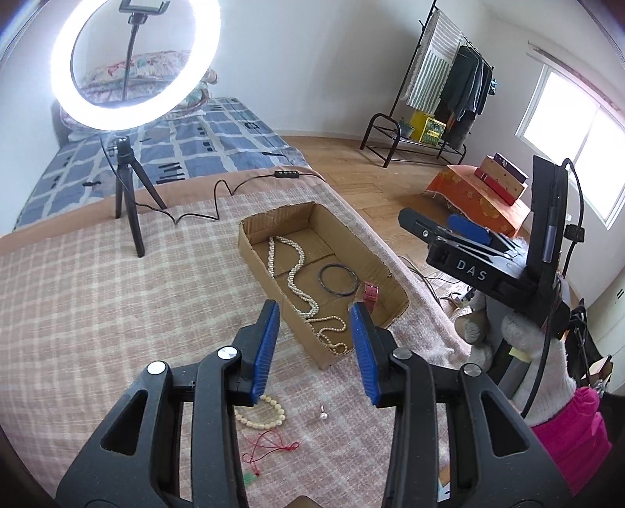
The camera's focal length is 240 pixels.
which one is more distant pixel 156,159 or pixel 329,99
That would be pixel 329,99.
Depth check: which is nearer the camera, pixel 244,321 or pixel 359,187?
Should be pixel 244,321.
Are the camera and pixel 325,111 separated by more than 1 m?
yes
Depth comparison between pixel 261,340 and pixel 353,107: which is farther?
I'd go with pixel 353,107.
If you stretched a string from pixel 359,187 straight to pixel 261,340, how long would it be? Answer in m.
My estimate is 1.41 m.
How distant is pixel 156,159 from pixel 353,107? Answer in m.
That's roughly 1.77 m.
